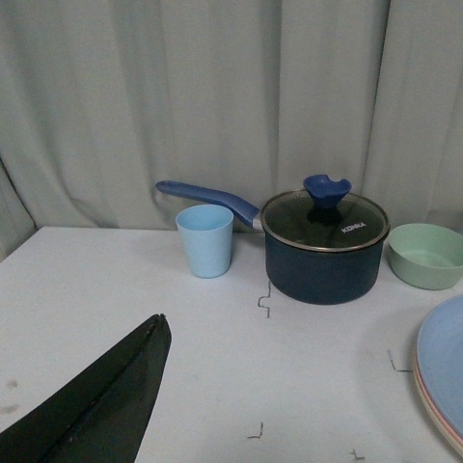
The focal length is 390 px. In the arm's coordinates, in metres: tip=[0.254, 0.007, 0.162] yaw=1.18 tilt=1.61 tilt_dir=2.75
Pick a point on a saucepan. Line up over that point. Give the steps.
Saucepan: at (306, 265)
Where the gripper would land: below the image
Offset right in the image ~ 0.027 m
Offset up in the image ~ 0.318 m
Image right, in the arm's axes = (cos(yaw), sin(yaw)) = (cos(1.18), sin(1.18)) = (0.381, 0.925)
Image up, in the arm's axes = (-sin(yaw), cos(yaw)) = (-0.925, 0.381)
Move = offset right * image right + offset up * image up = 0.027 * (0.381, 0.925) + 0.318 * (-0.925, 0.381) = (-0.284, 0.146) m
Target = tip + move = (0.254, 0.007) + (-0.284, 0.146) = (-0.030, 0.153) m
Distance to move = sqrt((-0.284)**2 + 0.146**2) = 0.319 m
Lined up to begin with (within 0.02 m)? 0.319 >= 0.02, so no
